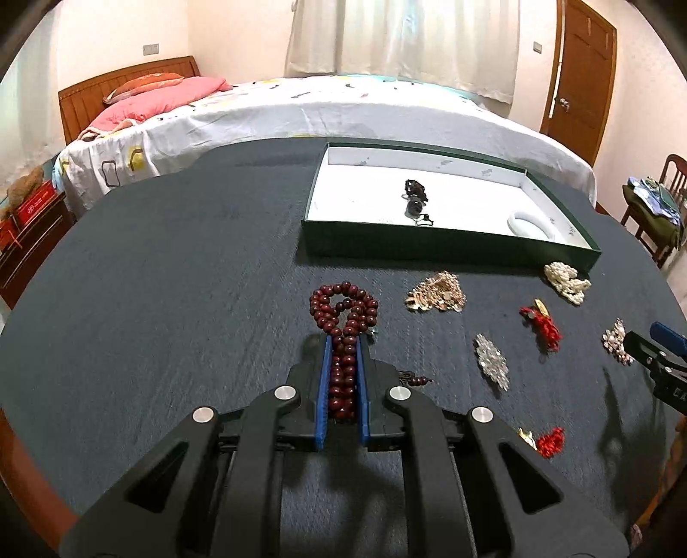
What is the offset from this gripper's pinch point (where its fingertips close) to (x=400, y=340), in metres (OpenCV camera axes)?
(0.036, 0.005, 0.032)

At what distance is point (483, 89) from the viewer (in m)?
1.32

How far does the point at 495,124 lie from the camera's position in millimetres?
463

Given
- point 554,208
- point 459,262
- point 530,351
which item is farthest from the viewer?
point 554,208

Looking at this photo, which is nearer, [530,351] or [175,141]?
[530,351]

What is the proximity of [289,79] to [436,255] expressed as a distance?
1.80m

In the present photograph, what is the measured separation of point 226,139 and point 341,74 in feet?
4.58

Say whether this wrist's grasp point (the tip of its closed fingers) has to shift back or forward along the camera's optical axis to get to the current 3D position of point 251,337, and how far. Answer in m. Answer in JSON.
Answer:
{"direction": "forward", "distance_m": 0.030}

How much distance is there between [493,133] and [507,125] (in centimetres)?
5.8

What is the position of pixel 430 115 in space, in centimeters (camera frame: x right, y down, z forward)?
(18.8, -35.5, 48.1)

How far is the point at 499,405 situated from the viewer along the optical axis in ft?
0.42

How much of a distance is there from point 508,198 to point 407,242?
0.777 feet

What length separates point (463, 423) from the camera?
0.208 ft

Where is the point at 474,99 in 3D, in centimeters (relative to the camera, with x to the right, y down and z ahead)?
(94.4, -128.9, 142.1)

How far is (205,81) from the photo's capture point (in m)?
1.03

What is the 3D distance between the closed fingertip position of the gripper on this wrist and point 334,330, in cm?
1.8

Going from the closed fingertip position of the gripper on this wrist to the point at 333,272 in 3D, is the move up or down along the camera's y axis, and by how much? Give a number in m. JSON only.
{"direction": "up", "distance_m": 0.039}

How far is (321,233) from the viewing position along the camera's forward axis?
0.20 m

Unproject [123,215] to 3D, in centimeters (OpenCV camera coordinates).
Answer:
(-32.0, -9.0, 27.7)

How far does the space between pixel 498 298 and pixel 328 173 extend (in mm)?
255

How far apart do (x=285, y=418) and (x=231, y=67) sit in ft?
7.56

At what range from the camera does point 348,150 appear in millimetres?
339

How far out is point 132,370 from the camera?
0.13m

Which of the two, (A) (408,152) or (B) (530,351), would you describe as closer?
(B) (530,351)

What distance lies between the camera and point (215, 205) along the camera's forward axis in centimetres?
27.6

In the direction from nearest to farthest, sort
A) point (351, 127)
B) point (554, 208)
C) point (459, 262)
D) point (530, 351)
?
point (530, 351)
point (459, 262)
point (554, 208)
point (351, 127)

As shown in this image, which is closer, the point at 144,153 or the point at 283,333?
the point at 283,333
